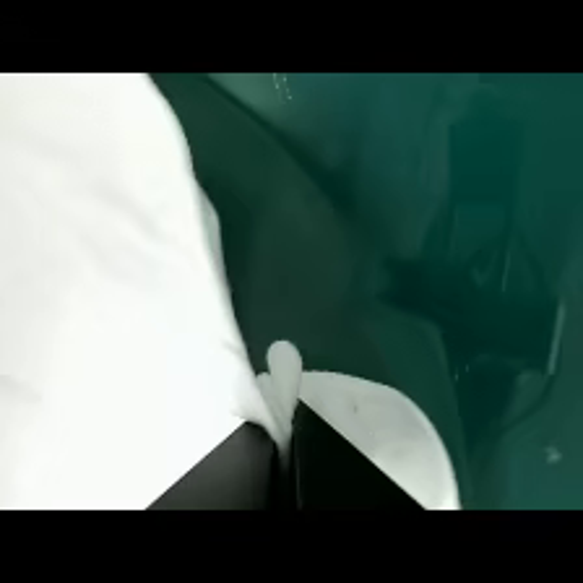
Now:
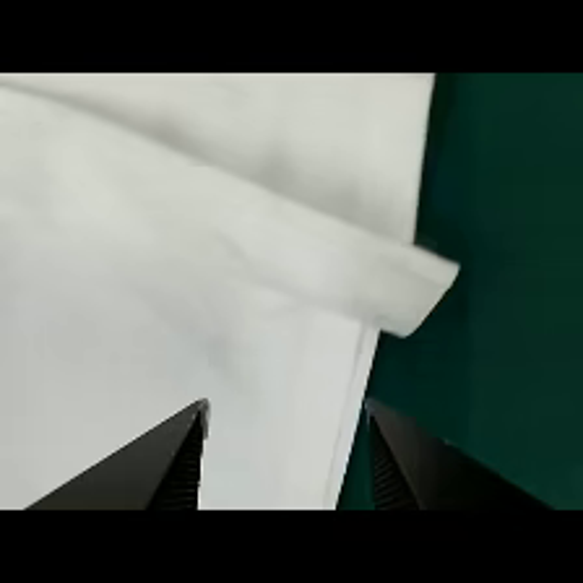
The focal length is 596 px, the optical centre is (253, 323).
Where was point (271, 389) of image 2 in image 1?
out of view
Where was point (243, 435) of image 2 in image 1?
out of view
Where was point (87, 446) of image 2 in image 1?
out of view
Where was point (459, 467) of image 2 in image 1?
on the gripper
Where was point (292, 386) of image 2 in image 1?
out of view
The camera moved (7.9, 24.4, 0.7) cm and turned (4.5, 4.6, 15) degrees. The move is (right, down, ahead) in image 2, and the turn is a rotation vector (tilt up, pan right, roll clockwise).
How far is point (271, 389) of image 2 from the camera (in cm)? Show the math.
Same point in image 1: out of view, so can't triangulate
Estimated depth ~ 26.4 cm
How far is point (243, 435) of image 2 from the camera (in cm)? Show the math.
Same point in image 1: out of view, so can't triangulate
Estimated depth ~ 27.0 cm
